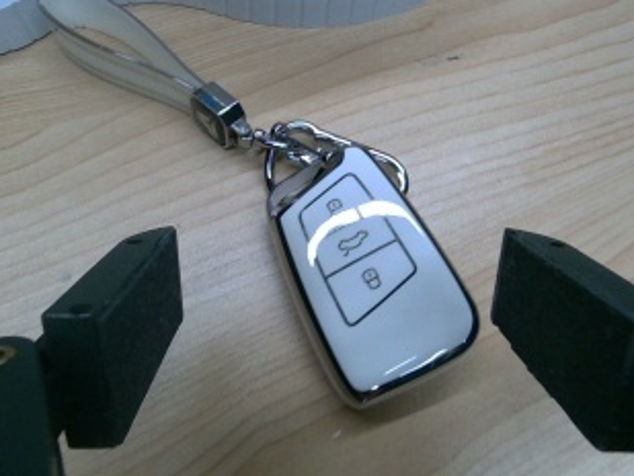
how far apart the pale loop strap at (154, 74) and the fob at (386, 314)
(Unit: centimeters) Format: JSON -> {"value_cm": 10.6}
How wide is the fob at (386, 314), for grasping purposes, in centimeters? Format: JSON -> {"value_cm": 3.8}
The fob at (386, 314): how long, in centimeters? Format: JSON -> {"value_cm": 6.5}
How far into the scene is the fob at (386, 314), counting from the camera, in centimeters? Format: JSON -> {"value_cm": 10.7}
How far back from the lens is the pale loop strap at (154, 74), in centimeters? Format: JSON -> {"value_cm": 14.6}
